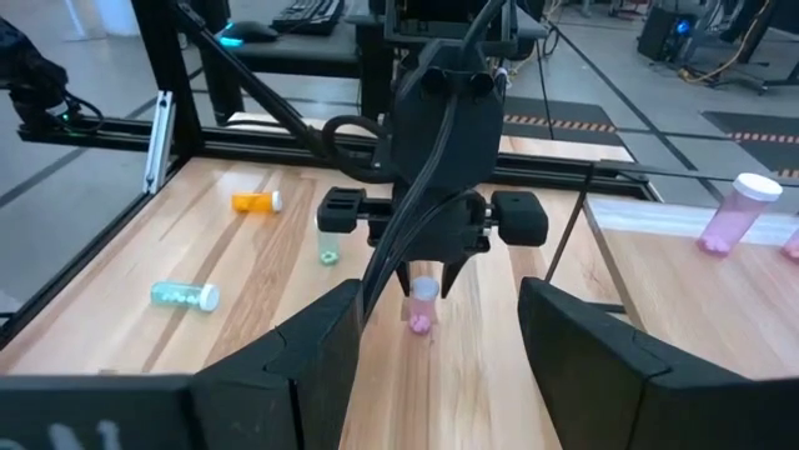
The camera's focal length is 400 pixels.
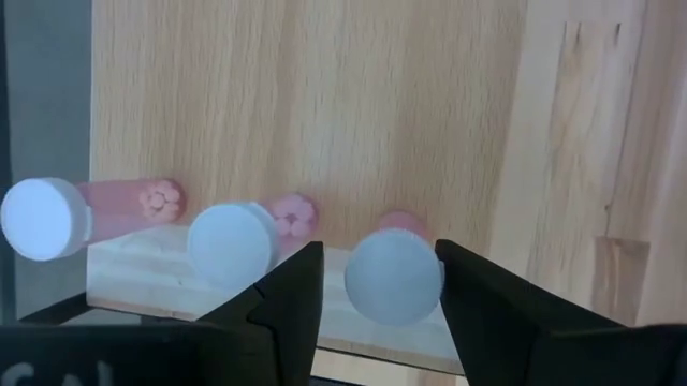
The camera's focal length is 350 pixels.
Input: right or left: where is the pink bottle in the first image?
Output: Right.
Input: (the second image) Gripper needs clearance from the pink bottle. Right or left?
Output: Right.
